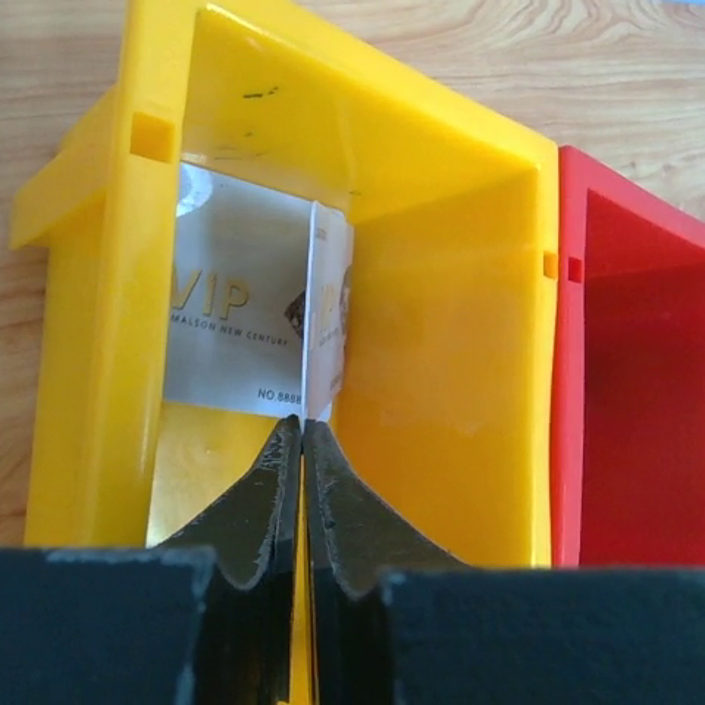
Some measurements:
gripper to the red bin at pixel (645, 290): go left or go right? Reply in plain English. The red bin at pixel (645, 290) lies to the gripper's right.
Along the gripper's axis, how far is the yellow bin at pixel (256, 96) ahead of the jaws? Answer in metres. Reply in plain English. The approach depth from the fingertips to the yellow bin at pixel (256, 96) is about 0.048 metres.
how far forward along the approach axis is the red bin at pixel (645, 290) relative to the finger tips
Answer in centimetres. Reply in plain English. In the gripper's forward direction, the gap from the tips to the red bin at pixel (645, 290) measures 10.3 centimetres.
